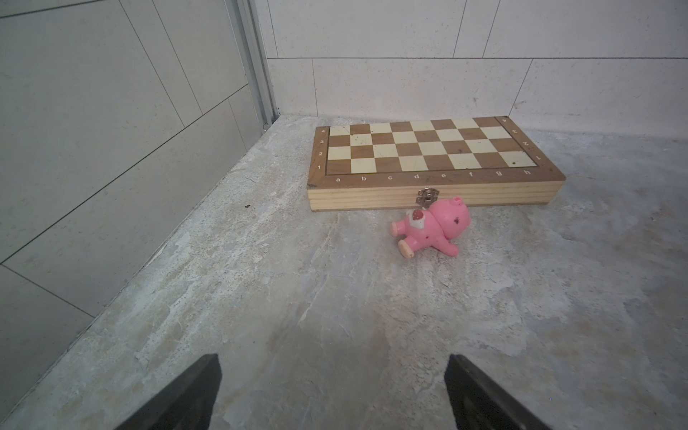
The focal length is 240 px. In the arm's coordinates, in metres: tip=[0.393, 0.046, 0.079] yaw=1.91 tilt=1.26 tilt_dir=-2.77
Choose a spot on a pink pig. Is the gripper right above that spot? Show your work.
Pink pig: pixel (432, 229)
Where the gripper would land: (340, 409)
Offset right in the picture ≈ 0.082 m
Offset up in the picture ≈ 0.112 m
Picture right, in the arm's axes = (cos(yaw), sin(yaw)) = (cos(1.91), sin(1.91)) = (-0.333, 0.943)
Picture up, in the arm's axes = (-sin(yaw), cos(yaw)) = (-0.943, -0.333)
Move = offset right × picture right + offset up × picture up = 0.082 × (-0.333, 0.943) + 0.112 × (-0.943, -0.333) = (-0.133, 0.040) m
Goal = tip + move = (0.393, 0.046) + (-0.133, 0.040) = (0.260, 0.086) m
Length of the move = √((-0.133)² + 0.040²) = 0.139 m
Lined up (within 0.02 m)? 0.139 ≥ 0.02, so no
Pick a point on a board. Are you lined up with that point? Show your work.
Board: pixel (428, 163)
Where the gripper would land: (340, 409)
Offset right in the picture ≈ 0.099 m
Offset up in the picture ≈ 0.191 m
Picture right, in the arm's axes = (cos(yaw), sin(yaw)) = (cos(1.91), sin(1.91)) = (-0.333, 0.943)
Picture up, in the arm's axes = (-sin(yaw), cos(yaw)) = (-0.943, -0.333)
Move = offset right × picture right + offset up × picture up = 0.099 × (-0.333, 0.943) + 0.191 × (-0.943, -0.333) = (-0.213, 0.030) m
Goal = tip + move = (0.393, 0.046) + (-0.213, 0.030) = (0.180, 0.076) m
Length of the move = √((-0.213)² + 0.030²) = 0.215 m
Lined up (within 0.02 m)? 0.215 ≥ 0.02, so no
